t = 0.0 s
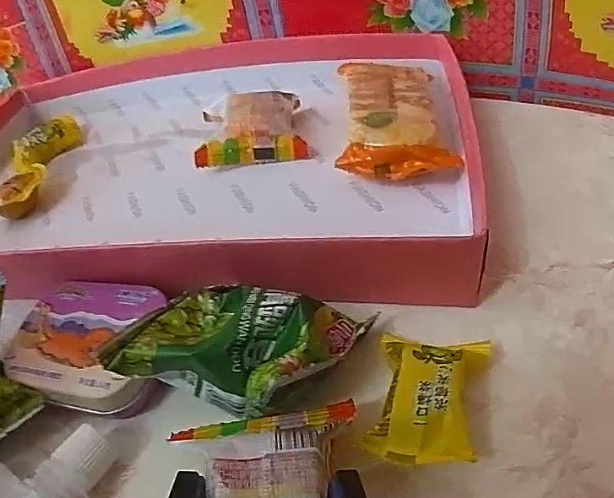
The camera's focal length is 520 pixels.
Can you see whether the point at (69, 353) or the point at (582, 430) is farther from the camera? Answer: The point at (69, 353).
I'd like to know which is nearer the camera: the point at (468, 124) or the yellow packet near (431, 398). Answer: The yellow packet near (431, 398).
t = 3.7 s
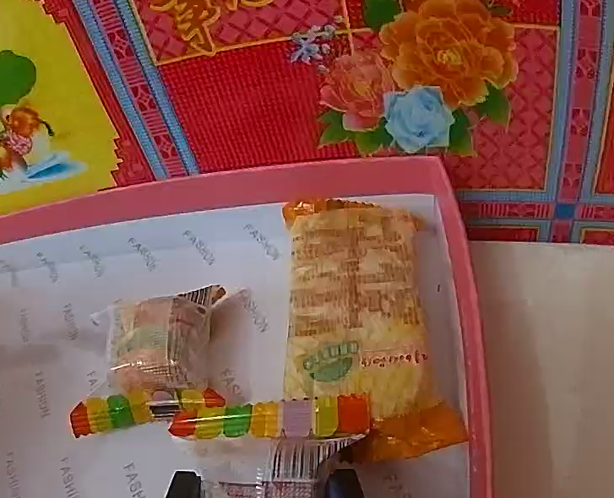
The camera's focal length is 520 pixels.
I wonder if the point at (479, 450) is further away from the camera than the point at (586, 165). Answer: No.
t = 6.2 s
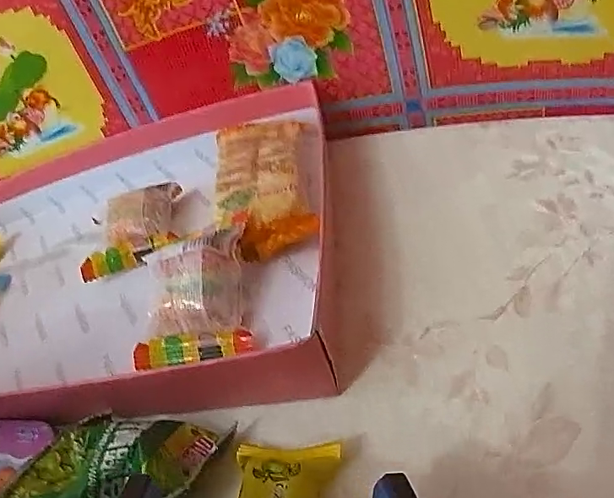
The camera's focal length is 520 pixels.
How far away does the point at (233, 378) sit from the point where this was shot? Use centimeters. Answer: ~15.6cm.
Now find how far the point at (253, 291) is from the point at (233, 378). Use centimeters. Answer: ~5.8cm.
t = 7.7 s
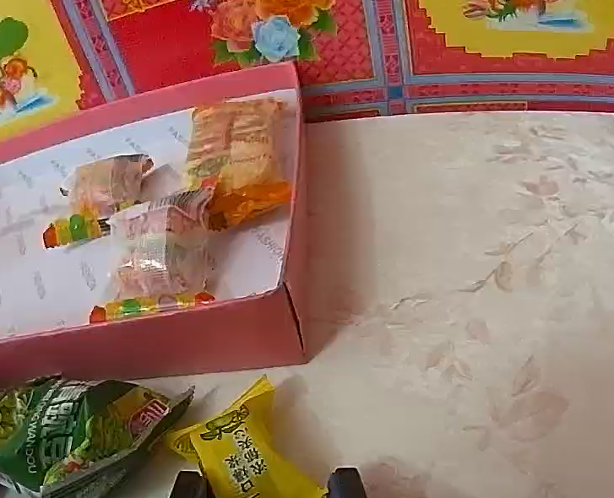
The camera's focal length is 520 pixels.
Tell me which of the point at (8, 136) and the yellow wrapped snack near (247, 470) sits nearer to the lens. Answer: The yellow wrapped snack near (247, 470).
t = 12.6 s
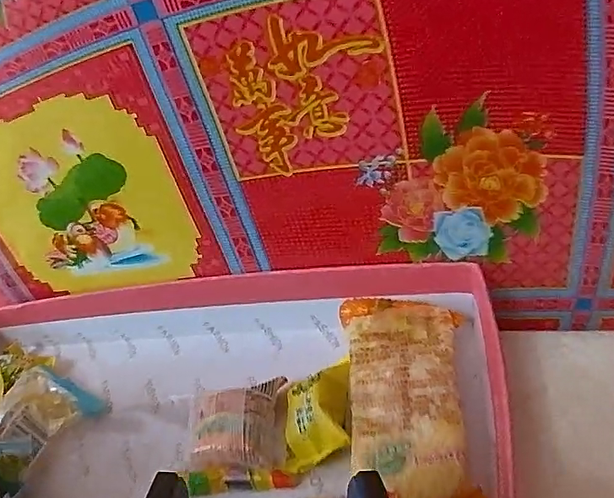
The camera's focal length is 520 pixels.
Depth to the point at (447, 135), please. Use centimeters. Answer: ~17.4cm.
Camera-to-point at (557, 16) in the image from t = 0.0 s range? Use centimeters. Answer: ~24.2cm.
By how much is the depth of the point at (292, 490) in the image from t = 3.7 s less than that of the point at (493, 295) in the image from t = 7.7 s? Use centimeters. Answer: 5.8cm.
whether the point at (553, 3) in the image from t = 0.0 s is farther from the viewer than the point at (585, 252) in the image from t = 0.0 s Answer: Yes.
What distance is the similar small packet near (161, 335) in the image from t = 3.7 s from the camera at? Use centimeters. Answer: ~15.4cm.
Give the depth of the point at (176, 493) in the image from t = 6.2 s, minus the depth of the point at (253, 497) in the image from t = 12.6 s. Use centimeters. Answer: -4.5cm.
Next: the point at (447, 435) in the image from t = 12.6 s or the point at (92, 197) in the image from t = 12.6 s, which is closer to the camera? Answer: The point at (447, 435) in the image from t = 12.6 s.
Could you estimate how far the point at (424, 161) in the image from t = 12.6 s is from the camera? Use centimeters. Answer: ~18.2cm.
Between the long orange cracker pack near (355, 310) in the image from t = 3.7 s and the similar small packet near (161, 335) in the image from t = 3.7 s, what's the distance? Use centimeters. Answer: ~6.0cm.
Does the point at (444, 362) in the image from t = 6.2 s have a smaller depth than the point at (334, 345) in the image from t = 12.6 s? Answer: Yes.
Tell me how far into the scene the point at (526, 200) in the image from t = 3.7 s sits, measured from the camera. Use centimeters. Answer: ~18.4cm.
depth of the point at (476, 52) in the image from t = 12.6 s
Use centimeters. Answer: ~15.3cm.
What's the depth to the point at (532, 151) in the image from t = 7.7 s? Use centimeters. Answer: ~22.3cm.
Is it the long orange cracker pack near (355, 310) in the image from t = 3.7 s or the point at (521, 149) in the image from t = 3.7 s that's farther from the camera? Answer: The point at (521, 149) in the image from t = 3.7 s.
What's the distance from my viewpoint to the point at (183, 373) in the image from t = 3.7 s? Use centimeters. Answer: ~14.9cm.
